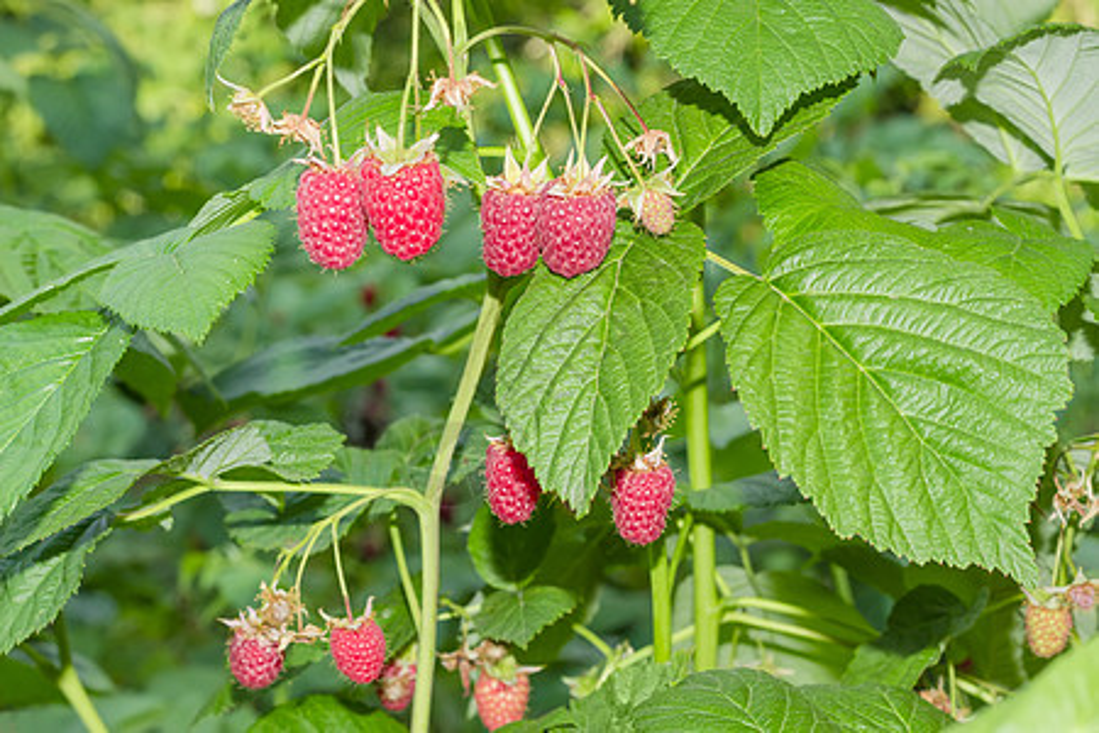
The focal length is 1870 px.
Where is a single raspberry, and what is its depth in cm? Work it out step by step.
Location: (404, 196)
Opposite edges: (382, 130), (413, 257)
Size in the image = √((413 − 382)² + (257 − 130)²) = 131 px
Physical size ≈ 3.1 cm
Distance = focal length × physical size ÷ size in the image = 1870 × 3.1 ÷ 131 = 44.3 cm
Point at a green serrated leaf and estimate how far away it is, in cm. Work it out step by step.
Location: (899, 392)
Opposite edges: (770, 267), (1034, 563)
Size in the image = √((1034 − 770)² + (563 − 267)²) = 397 px
Physical size ≈ 9.3 cm
Distance = focal length × physical size ÷ size in the image = 1870 × 9.3 ÷ 397 = 43.8 cm
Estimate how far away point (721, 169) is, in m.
0.466
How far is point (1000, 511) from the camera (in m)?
0.428
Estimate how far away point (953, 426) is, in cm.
43.4
